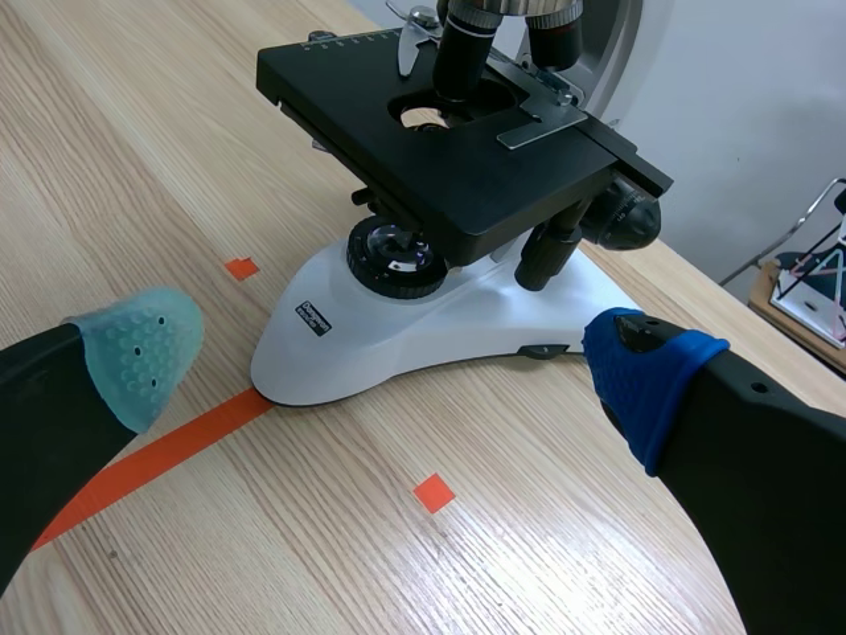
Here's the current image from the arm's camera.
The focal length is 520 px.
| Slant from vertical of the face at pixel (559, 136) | 89° |
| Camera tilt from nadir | 41° |
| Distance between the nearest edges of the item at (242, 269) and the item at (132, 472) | 0.096 m |
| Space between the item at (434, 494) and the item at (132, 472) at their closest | 0.104 m |
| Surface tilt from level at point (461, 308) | 42° |
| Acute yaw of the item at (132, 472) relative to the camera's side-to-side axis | 43° |
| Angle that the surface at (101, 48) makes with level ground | 0° |
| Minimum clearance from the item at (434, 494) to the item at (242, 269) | 0.196 m |
